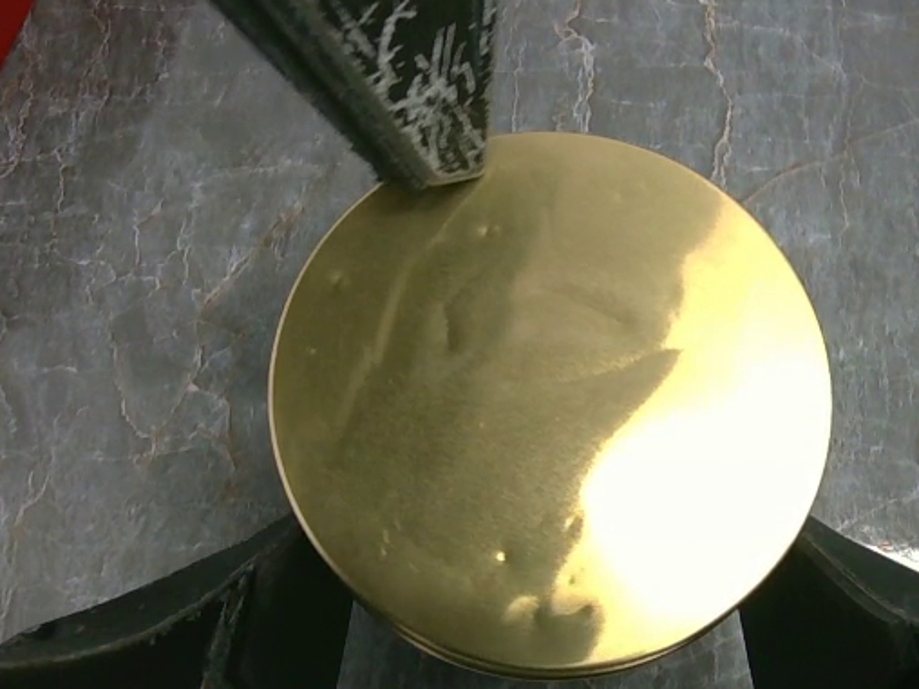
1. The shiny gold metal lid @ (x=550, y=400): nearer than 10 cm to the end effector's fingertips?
Yes.
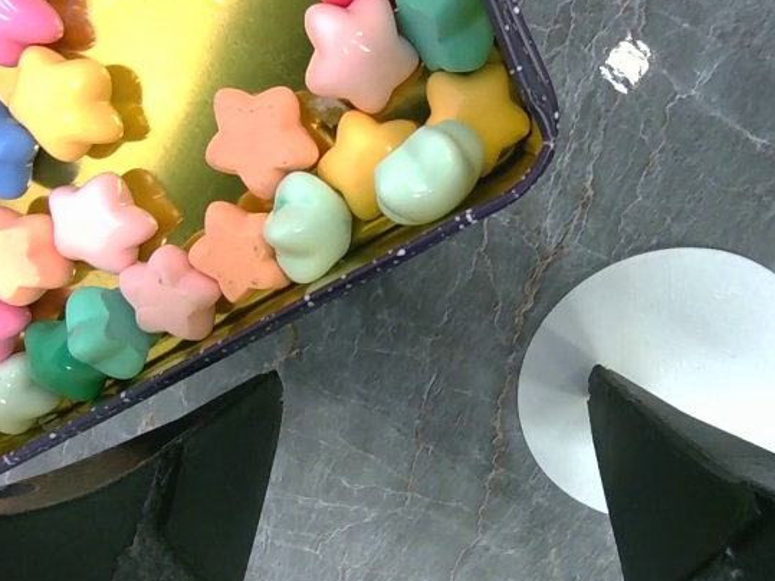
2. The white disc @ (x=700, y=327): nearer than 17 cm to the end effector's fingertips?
Yes.
